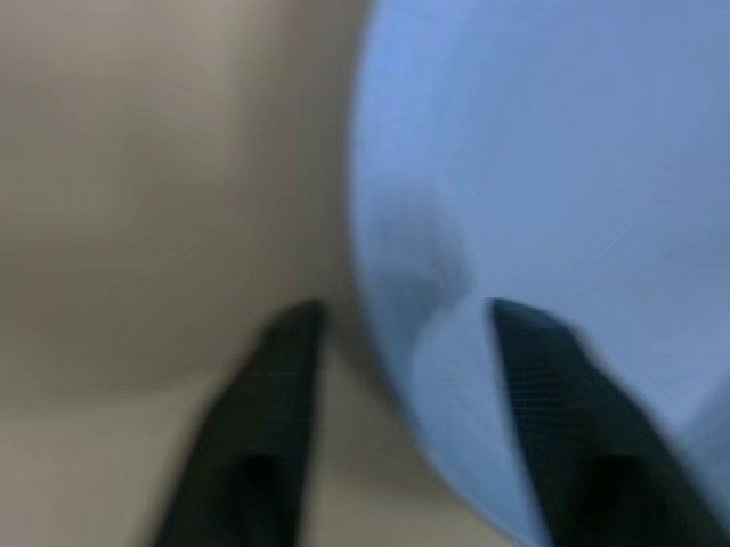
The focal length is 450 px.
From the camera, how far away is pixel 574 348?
78mm

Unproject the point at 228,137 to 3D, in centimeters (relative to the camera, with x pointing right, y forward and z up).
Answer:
(-2.8, 9.2, 2.8)

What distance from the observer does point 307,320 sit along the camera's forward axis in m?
0.083

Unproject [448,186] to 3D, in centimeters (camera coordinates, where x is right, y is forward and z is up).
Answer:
(1.8, 9.8, 1.9)

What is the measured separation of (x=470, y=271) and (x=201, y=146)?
64mm

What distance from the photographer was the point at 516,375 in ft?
0.281

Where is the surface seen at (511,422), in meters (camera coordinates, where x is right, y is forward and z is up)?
(0.028, 0.086, -0.028)

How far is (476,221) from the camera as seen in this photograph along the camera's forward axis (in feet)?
0.337

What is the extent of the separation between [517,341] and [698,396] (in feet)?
0.335

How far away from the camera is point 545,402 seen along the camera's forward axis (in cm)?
7.5

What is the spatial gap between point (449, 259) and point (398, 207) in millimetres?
18

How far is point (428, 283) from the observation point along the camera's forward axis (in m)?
0.097

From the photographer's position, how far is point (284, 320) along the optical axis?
3.25 inches

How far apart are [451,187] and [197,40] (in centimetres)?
6.0

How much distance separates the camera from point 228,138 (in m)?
0.092

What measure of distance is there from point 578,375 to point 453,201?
0.045 meters

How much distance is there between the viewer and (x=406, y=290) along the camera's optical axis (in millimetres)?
94
